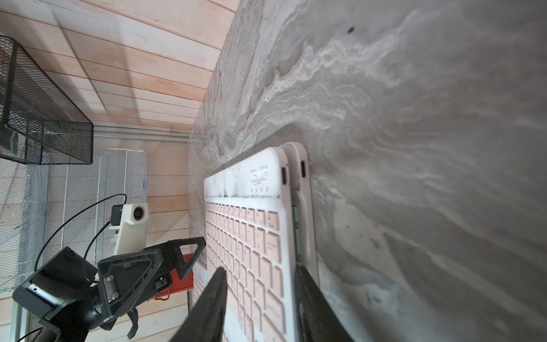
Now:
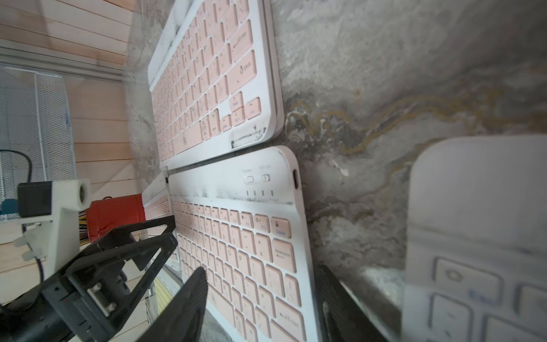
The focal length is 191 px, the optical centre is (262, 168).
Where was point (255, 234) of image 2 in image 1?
moved
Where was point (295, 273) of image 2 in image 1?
moved
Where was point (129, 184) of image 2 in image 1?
[184, 232]
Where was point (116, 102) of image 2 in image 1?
[181, 160]
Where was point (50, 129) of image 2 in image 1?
[132, 189]
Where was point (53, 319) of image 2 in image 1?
out of view
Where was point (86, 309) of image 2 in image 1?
out of view
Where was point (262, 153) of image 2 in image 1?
moved
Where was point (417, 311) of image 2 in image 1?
out of view
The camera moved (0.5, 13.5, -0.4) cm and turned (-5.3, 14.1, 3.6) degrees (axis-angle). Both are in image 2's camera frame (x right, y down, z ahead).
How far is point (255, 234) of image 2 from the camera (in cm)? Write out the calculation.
Same point in image 1: it moved, so can't triangulate
Depth by eye ≈ 12.3 cm
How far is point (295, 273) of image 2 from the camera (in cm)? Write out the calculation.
Same point in image 1: it moved, so can't triangulate
Depth by eye ≈ 10.2 cm
